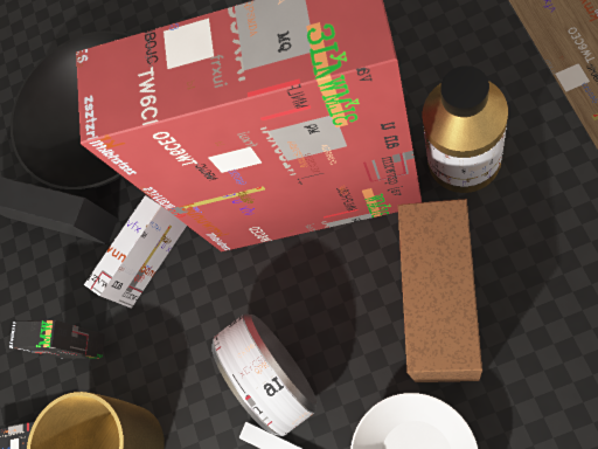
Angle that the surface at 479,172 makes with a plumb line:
0°
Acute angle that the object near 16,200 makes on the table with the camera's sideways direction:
17°
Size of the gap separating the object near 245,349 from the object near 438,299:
69 mm
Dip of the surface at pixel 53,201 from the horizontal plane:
0°
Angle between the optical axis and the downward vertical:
22°
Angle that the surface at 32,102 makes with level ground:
55°
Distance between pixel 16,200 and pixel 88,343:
133 mm
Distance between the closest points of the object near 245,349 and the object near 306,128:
67 mm
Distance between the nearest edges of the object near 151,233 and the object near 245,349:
96 mm
